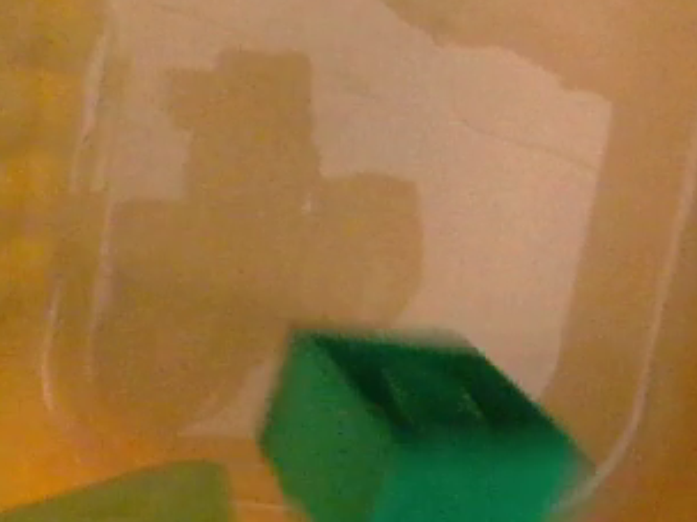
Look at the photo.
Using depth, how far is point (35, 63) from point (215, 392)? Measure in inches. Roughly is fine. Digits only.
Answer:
3
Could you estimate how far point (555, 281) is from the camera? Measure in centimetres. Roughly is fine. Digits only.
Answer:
19
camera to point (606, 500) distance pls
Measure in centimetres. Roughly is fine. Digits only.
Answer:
20
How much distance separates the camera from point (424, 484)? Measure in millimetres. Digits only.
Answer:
116
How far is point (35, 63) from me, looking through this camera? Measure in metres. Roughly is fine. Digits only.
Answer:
0.16
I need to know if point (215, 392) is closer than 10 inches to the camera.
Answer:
yes
